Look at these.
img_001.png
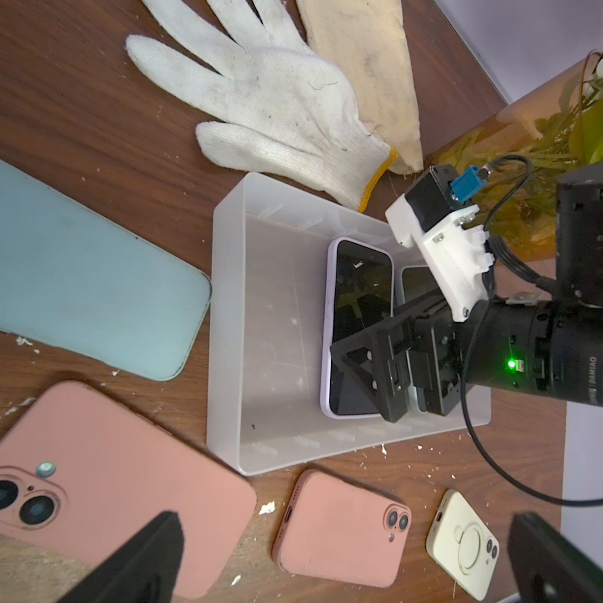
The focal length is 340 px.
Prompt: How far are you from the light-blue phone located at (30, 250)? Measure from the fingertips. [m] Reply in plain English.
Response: That's about 0.206m.

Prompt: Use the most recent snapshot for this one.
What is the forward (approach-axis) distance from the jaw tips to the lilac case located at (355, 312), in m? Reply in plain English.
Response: 0.224m along the approach axis.

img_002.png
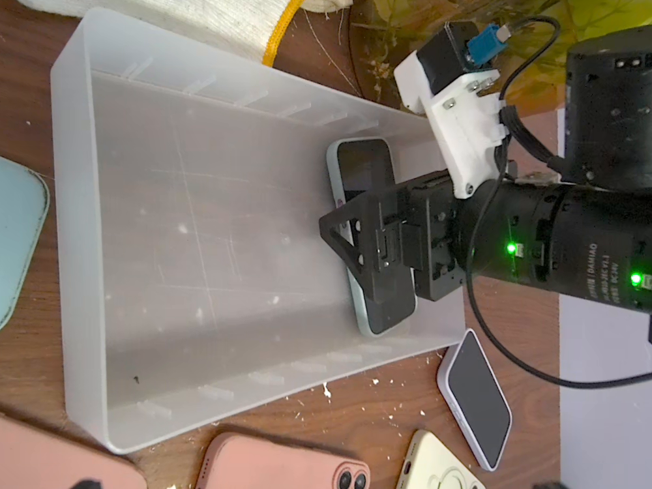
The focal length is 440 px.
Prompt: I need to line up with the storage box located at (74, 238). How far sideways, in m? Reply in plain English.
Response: Roughly 0.107m left for the storage box located at (74, 238).

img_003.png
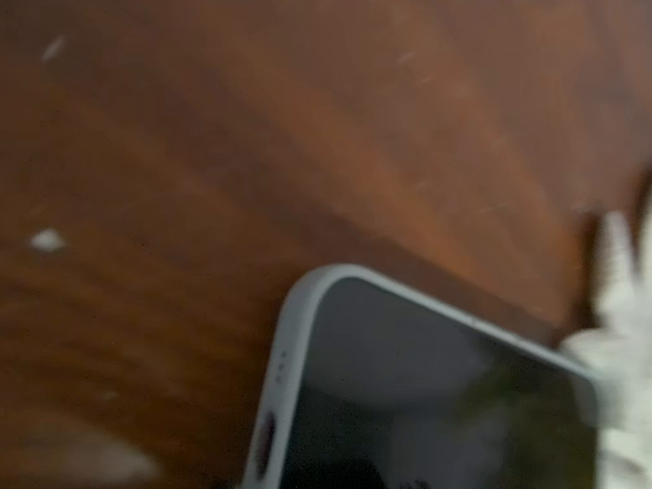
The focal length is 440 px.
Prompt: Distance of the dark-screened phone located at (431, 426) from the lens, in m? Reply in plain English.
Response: About 0.106m.

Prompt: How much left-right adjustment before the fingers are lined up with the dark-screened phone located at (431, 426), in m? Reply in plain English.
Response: 0.029m right, approximately.

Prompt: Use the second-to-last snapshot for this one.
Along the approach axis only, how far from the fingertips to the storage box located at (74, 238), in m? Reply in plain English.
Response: The storage box located at (74, 238) is 0.114m ahead.

